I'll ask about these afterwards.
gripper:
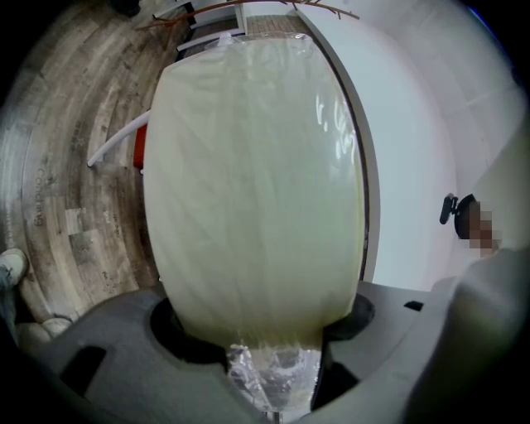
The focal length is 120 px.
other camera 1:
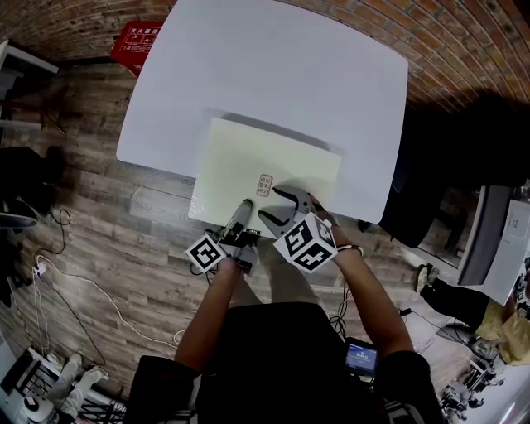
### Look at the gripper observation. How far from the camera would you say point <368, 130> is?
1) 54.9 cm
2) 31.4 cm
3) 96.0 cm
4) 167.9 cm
1

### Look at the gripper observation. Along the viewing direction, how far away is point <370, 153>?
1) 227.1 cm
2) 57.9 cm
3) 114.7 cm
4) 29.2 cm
2

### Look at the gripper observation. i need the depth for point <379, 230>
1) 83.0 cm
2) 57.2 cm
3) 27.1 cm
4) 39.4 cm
2

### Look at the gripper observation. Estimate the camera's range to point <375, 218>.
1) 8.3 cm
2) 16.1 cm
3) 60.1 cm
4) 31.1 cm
3

